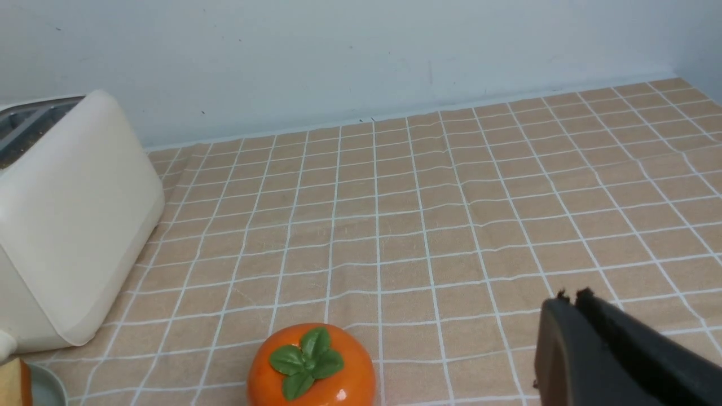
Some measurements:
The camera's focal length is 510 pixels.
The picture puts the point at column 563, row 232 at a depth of 48.3cm.
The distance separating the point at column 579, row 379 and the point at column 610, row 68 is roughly 73.0cm.
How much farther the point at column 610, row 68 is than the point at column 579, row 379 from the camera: 62.8cm.
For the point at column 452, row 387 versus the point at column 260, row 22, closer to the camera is the point at column 452, row 387.
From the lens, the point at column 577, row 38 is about 68.6cm away.
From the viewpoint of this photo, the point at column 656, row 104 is 64.8cm away.
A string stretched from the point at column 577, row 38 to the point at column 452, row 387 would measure 52.7cm.
